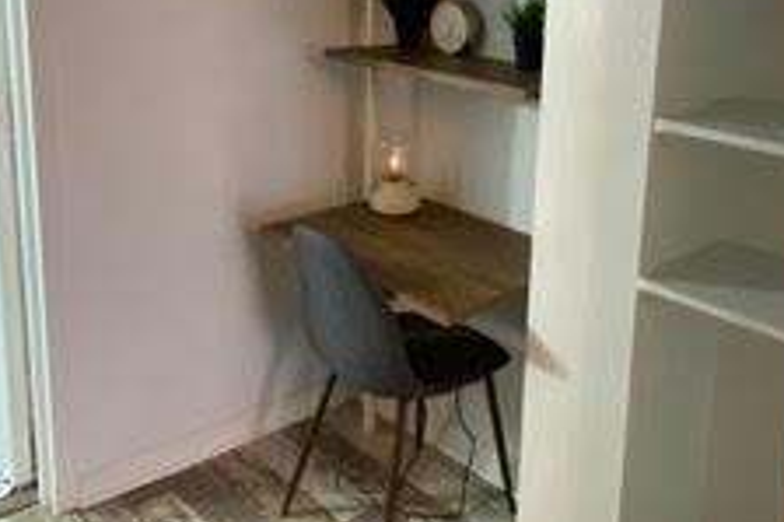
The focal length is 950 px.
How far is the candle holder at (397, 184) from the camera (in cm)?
270.7
